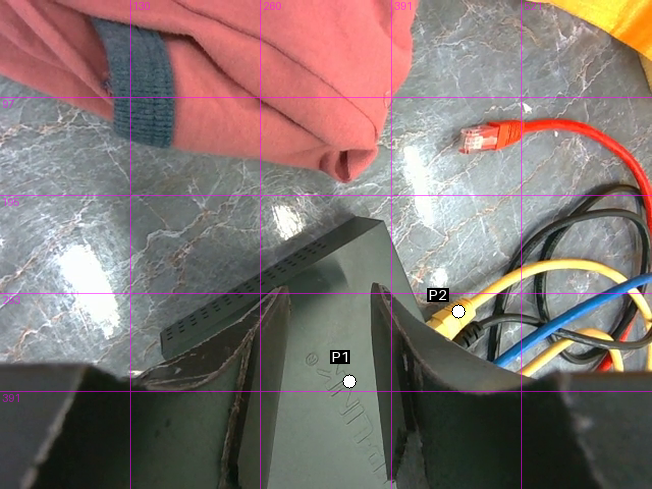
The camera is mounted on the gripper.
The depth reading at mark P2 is 21 centimetres.
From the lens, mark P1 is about 17 centimetres away.
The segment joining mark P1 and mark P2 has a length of 7 centimetres.
